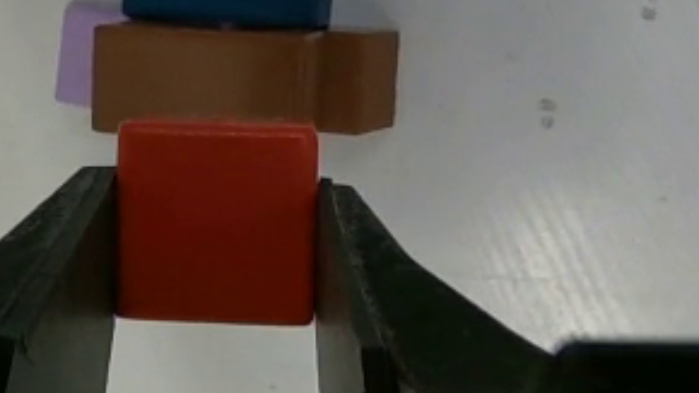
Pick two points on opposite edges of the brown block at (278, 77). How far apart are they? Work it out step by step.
Physical size: about 9.1 cm
Edge pixels: (92, 76), (396, 79)
Size in pixels = sqrt((396 - 92)^2 + (79 - 76)^2) = 304 px
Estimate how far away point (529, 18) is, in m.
0.282
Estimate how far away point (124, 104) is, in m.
0.257
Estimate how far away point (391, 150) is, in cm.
29.6
